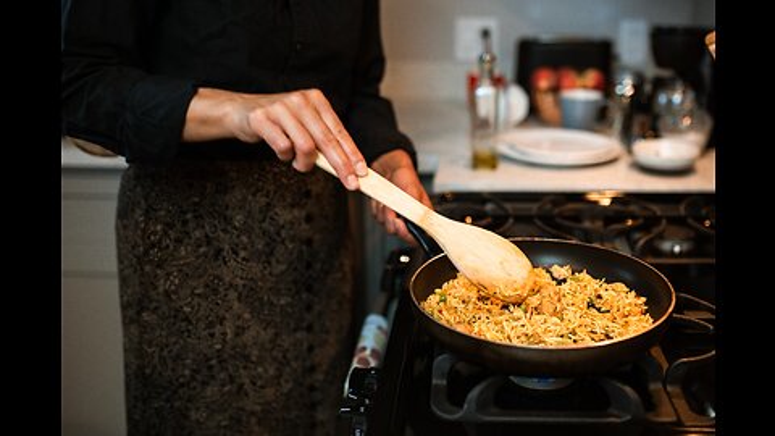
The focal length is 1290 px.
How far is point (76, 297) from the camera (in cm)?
238.7
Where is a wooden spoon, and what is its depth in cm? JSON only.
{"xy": [457, 241], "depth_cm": 160.8}
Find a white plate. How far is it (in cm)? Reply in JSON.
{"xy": [557, 146], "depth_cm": 239.8}
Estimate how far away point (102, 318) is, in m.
2.40
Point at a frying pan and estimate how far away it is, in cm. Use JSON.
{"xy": [567, 354], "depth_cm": 143.3}
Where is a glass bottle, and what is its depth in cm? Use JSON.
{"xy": [485, 110], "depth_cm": 227.2}
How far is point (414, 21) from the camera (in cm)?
279.6
